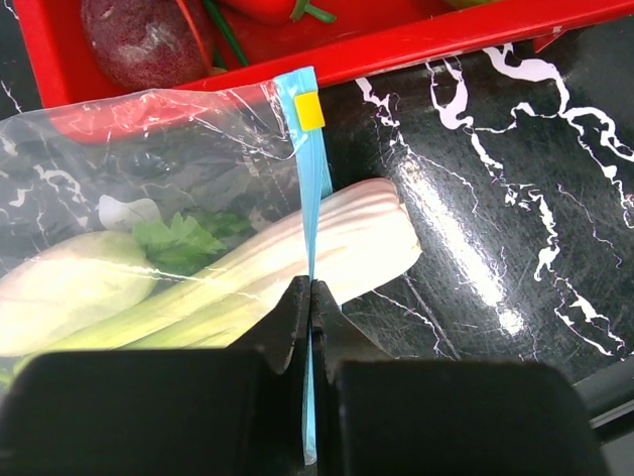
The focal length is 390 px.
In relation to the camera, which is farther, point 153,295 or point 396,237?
point 153,295

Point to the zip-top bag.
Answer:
(144,146)

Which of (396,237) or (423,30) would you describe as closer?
(423,30)

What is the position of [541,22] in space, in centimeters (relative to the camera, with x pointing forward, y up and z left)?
(14.3, 7.9, -8.2)

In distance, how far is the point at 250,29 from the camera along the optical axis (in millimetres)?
227

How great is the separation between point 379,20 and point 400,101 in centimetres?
4.5

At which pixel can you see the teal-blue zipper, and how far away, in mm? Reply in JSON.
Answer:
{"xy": [307, 176], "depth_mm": 175}

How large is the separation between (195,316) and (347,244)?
0.110 meters

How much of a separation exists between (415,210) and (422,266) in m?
0.035

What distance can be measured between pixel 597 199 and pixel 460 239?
0.078 m

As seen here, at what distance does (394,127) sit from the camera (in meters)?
0.230

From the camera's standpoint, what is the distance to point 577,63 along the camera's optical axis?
212 millimetres

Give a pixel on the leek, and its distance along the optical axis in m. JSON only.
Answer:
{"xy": [326, 246], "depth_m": 0.212}

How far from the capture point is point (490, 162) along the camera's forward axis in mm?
226

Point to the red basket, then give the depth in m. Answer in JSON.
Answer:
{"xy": [417, 35], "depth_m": 0.149}

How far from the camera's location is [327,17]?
0.210 m

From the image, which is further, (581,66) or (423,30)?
(581,66)

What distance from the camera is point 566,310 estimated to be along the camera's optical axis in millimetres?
232

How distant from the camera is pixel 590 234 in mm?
224

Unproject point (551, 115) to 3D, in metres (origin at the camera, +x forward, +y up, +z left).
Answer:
(0.217, 0.068, -0.131)

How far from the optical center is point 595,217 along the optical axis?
222 millimetres
